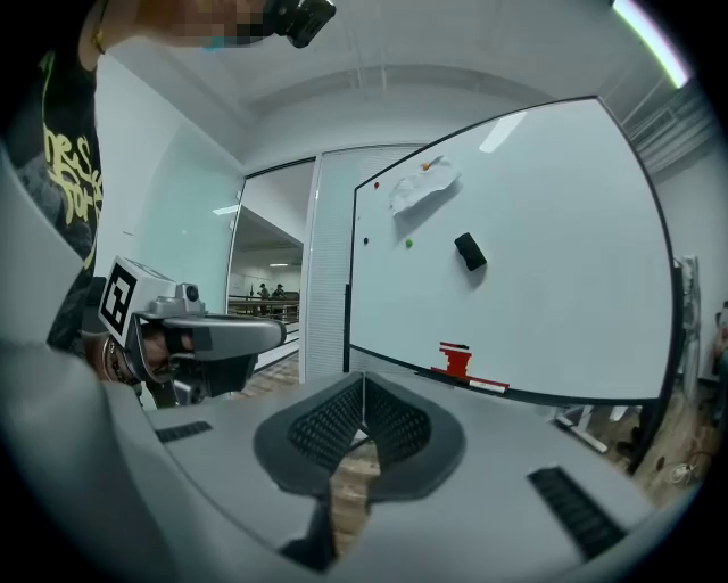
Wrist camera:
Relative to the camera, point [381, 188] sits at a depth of 68.9 cm.
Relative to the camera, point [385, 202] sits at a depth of 66.9 cm.
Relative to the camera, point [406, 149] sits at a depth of 107.1 cm.
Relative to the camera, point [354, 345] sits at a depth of 74.0 cm.
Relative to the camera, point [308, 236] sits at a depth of 109.7 cm.
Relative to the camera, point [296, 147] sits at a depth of 119.1 cm.
